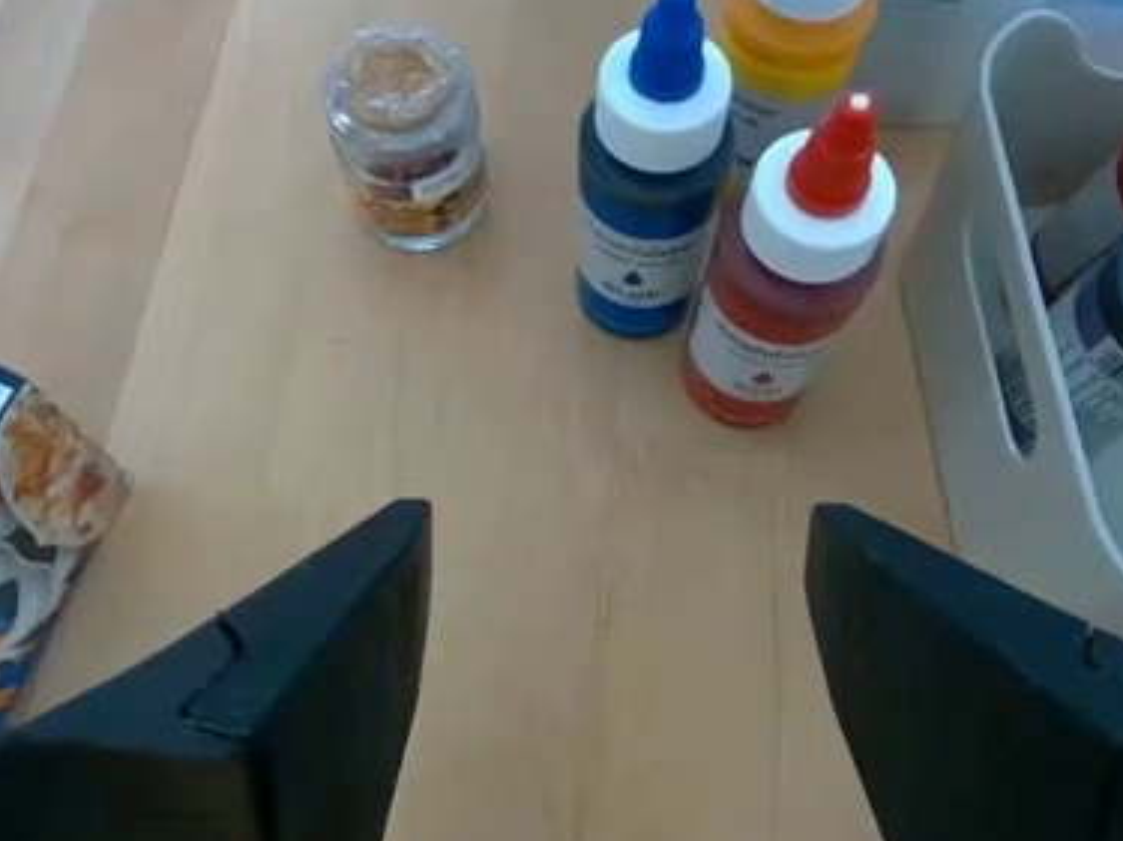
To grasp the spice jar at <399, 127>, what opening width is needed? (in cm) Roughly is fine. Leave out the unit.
4
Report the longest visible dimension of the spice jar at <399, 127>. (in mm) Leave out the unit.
62
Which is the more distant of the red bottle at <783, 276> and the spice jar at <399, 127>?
spice jar
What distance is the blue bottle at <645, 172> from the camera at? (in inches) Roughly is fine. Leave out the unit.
8
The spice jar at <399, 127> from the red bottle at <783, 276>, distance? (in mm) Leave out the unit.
104
